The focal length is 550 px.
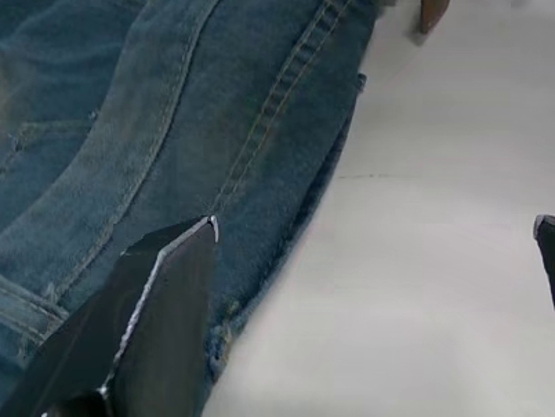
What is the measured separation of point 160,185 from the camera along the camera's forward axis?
23.8 cm

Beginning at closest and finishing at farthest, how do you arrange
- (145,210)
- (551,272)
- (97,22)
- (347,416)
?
1. (551,272)
2. (347,416)
3. (145,210)
4. (97,22)

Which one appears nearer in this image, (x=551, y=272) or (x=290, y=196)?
(x=551, y=272)

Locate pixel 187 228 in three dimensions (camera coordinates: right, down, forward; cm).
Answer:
(-1.5, 0.3, 9.4)

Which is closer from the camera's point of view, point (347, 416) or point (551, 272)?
point (551, 272)

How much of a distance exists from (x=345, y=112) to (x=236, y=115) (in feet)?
0.156

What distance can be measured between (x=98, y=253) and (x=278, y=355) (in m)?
0.082

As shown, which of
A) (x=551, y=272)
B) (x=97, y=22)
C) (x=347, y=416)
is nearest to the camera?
(x=551, y=272)

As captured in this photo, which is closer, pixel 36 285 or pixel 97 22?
pixel 36 285

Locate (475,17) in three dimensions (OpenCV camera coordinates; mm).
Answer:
(102, -99, 272)

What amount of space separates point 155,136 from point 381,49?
0.121 m

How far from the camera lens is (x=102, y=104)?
0.271 m

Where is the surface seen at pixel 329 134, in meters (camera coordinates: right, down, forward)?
(0.022, -0.032, 0.231)

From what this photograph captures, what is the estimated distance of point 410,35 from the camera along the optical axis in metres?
0.276

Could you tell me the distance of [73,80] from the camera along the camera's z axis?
0.290m

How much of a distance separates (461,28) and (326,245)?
14.0 centimetres

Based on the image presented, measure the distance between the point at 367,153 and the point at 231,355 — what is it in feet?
0.338

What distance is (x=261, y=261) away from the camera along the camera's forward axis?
0.205 meters

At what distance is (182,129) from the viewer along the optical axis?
248mm

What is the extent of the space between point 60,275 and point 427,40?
0.201 metres

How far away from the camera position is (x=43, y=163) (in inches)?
10.35

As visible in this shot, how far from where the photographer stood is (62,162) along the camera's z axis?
0.857 feet

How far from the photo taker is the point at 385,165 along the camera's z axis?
0.233 meters
